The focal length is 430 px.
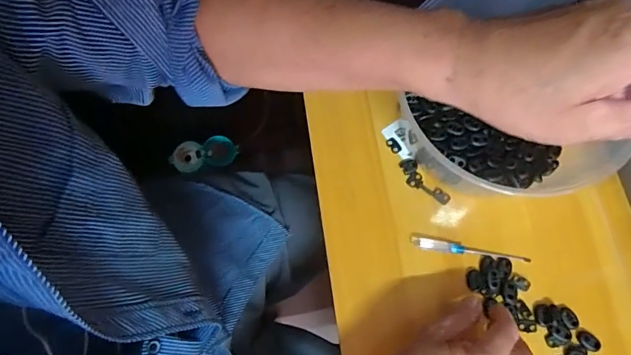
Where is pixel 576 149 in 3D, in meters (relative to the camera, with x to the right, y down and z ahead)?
(0.282, -0.030, 0.489)

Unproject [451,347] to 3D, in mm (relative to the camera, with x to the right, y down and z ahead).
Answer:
(112, 141, 363)

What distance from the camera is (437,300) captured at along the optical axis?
0.458 metres

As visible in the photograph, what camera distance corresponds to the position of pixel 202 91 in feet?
1.100

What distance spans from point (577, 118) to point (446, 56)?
0.076 metres

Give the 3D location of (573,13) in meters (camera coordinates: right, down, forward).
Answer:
(0.132, -0.084, 0.233)

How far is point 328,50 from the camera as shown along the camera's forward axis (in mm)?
286

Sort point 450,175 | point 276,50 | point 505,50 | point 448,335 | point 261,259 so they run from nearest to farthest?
1. point 505,50
2. point 276,50
3. point 448,335
4. point 450,175
5. point 261,259

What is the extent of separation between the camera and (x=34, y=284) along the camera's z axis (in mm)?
209

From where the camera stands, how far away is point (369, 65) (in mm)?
275

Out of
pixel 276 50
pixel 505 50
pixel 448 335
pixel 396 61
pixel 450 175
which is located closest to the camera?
pixel 505 50

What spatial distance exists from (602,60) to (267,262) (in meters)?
0.437

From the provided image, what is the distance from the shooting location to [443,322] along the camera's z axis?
386 millimetres

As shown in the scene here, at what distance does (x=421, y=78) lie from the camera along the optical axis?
0.863 ft

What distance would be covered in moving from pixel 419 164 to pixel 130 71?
31.5 cm

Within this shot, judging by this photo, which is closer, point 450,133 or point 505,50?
point 505,50

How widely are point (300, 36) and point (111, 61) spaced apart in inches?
5.21

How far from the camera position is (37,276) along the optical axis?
207 mm

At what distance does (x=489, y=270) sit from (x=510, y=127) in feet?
0.786

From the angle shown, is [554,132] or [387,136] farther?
[387,136]

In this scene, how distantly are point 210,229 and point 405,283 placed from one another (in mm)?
259

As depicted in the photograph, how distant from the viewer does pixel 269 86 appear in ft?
1.123

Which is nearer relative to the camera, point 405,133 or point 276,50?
point 276,50
